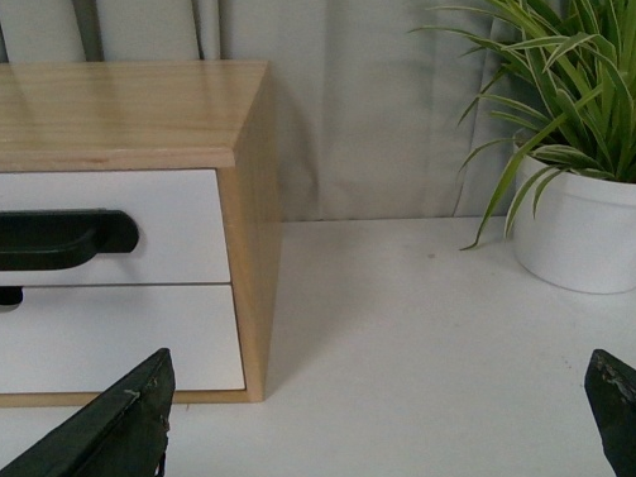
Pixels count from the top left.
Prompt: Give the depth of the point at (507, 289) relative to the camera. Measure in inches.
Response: about 20.5 in

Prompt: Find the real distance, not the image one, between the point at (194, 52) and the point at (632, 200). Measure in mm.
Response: about 445 mm

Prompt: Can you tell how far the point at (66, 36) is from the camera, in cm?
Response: about 51.4 cm

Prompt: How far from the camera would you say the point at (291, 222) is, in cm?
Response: about 65.2 cm

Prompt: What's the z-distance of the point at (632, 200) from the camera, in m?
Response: about 0.437 m

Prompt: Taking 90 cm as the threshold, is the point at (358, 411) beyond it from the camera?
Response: nope

